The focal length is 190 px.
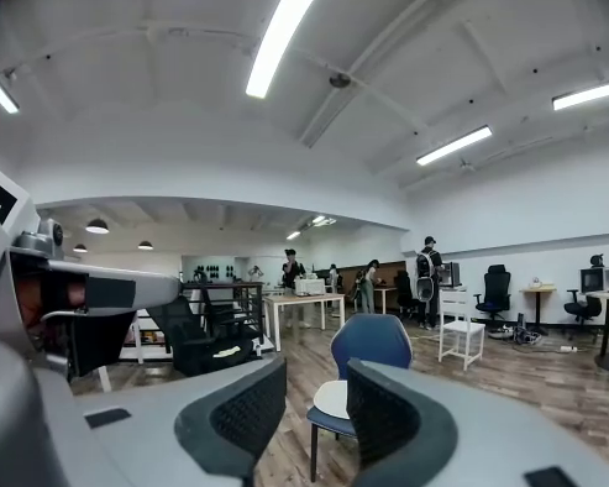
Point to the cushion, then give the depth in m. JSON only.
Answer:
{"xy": [331, 399], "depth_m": 0.671}

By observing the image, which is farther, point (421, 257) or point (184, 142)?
point (421, 257)

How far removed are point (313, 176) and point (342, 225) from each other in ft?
10.998

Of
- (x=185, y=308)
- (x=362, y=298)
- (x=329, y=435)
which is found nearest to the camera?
(x=329, y=435)

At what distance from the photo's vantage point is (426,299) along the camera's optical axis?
2.648 metres

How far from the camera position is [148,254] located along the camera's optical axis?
515.5cm

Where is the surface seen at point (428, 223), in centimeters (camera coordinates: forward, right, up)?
(358.4, 266.8, 50.4)

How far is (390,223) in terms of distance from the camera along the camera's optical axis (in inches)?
140.82

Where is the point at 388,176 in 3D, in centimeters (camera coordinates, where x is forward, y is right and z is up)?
(374.6, 178.5, 149.7)

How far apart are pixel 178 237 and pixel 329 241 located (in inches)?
195.02

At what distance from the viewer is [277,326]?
2275 mm

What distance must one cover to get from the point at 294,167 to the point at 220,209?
3184 millimetres

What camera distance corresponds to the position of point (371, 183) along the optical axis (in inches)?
138.25

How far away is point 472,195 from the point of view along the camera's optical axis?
271.4cm

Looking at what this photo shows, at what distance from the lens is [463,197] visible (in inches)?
113.01

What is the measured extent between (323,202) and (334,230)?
3368 mm

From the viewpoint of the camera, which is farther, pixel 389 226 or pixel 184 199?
pixel 389 226

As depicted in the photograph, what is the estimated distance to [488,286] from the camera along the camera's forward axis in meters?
2.318
